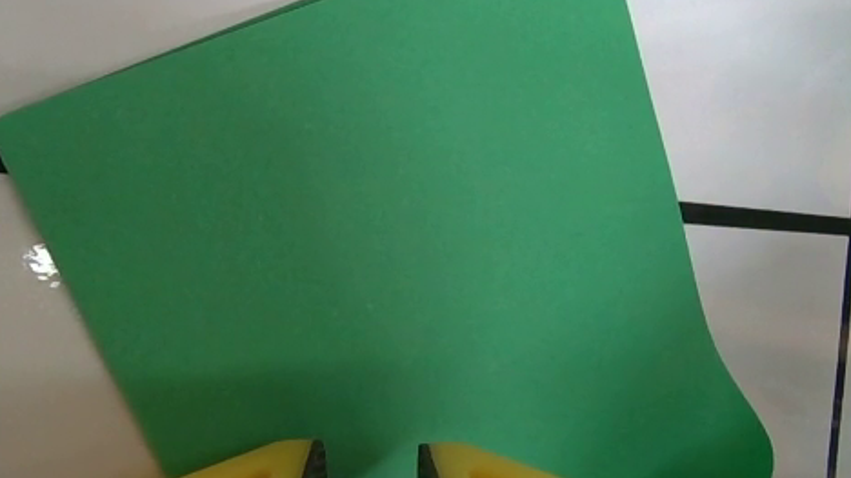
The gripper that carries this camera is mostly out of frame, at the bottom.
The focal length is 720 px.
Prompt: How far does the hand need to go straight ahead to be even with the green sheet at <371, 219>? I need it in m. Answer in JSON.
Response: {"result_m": 0.018}

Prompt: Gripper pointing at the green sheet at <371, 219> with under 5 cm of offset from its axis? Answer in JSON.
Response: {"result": true}

